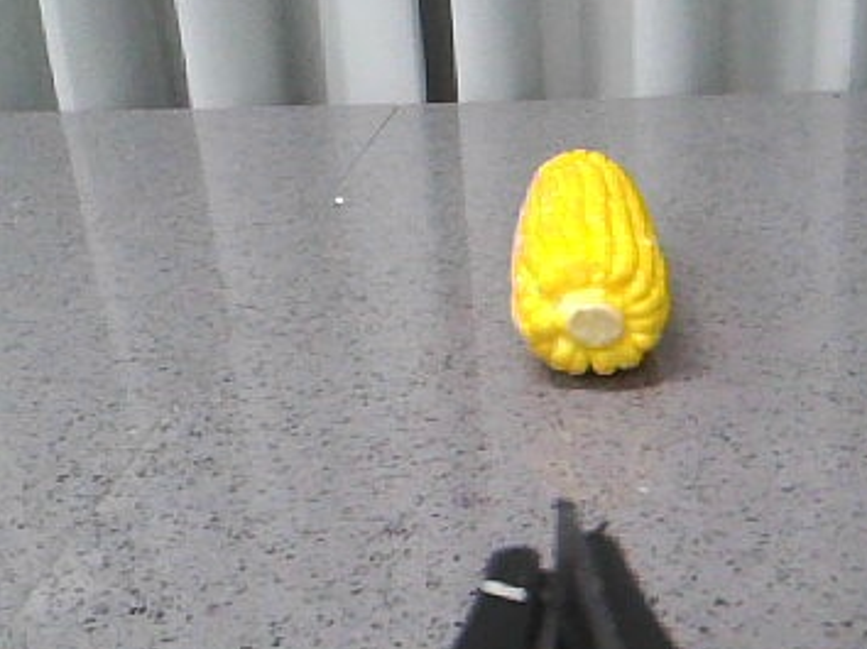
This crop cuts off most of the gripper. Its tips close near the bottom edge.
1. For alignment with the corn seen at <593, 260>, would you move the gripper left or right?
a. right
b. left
a
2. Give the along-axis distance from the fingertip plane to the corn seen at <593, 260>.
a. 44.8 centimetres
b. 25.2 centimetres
b
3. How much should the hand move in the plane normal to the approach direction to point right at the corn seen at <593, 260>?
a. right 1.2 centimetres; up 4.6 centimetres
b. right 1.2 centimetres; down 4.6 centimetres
b
